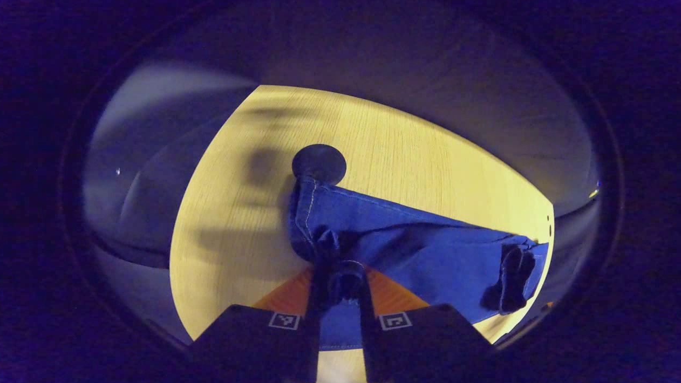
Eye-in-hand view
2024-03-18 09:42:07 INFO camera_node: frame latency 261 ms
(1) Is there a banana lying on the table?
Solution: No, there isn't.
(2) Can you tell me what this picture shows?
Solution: A gripper with orange parts reaches toward a blue piece of fabric lying on a pale wooden surface, seen through a wide round lens.
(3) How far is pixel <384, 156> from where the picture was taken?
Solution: About 20.3 centimeters.
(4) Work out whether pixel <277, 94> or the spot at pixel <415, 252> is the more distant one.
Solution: Pixel <277, 94> is the farther one.
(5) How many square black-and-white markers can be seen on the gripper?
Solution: Two.
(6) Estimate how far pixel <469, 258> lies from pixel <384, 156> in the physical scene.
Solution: About 18.8 centimeters.
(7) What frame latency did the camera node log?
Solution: The camera node logged a frame latency of 261 ms.
